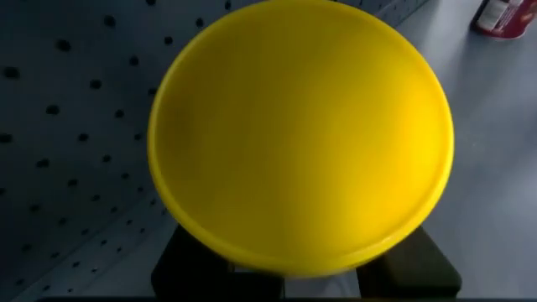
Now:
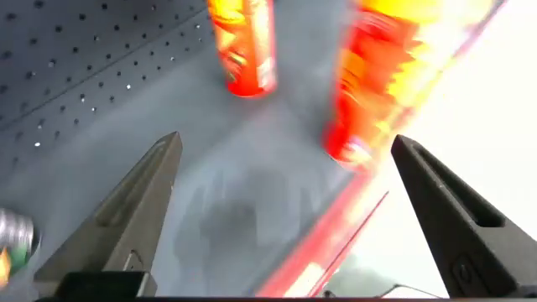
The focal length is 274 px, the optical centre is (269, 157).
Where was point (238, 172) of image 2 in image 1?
out of view
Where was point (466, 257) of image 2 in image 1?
on the gripper
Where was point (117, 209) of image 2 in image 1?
on the gripper
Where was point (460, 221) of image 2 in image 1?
on the gripper
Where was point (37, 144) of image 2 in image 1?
out of view
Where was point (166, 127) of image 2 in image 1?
out of view
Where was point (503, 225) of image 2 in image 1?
on the gripper
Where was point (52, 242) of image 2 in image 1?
out of view
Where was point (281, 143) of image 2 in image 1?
out of view
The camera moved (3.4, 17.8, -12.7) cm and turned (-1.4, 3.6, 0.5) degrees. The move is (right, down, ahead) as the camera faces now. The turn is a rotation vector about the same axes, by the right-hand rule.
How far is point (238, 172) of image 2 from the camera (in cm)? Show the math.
Match in image 1: out of view, so can't triangulate
Estimated depth ≈ 30.4 cm
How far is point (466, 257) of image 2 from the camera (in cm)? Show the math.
Match in image 1: it moves with the camera, so can't triangulate
Estimated depth ≈ 7.9 cm
